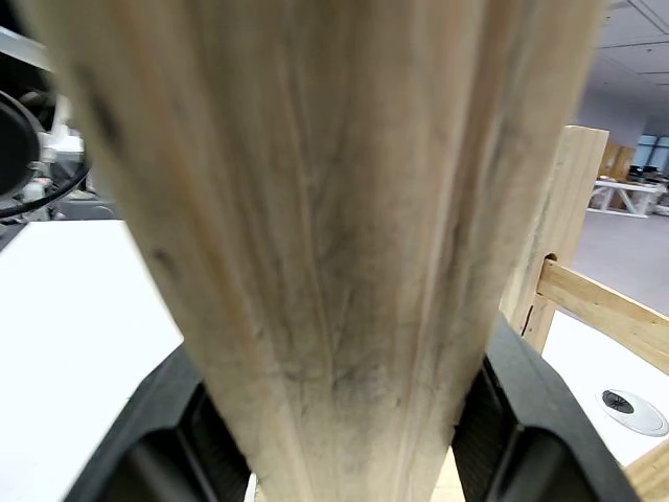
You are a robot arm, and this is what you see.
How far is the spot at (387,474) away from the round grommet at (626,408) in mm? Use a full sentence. The round grommet at (626,408) lies at a distance from the spot at (387,474) of about 361 millimeters.
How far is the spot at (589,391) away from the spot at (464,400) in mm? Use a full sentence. The spot at (464,400) lies at a distance from the spot at (589,391) of about 360 millimeters.
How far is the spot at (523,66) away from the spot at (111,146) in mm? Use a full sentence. The spot at (111,146) lies at a distance from the spot at (523,66) of about 56 millimeters.
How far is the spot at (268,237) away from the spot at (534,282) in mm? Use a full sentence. The spot at (534,282) lies at a distance from the spot at (268,237) of about 255 millimeters.
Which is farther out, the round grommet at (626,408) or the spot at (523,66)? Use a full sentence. Ranking the round grommet at (626,408) and the spot at (523,66) by depth, the farther comes out as the round grommet at (626,408).
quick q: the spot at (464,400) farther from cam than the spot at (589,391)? Nope.
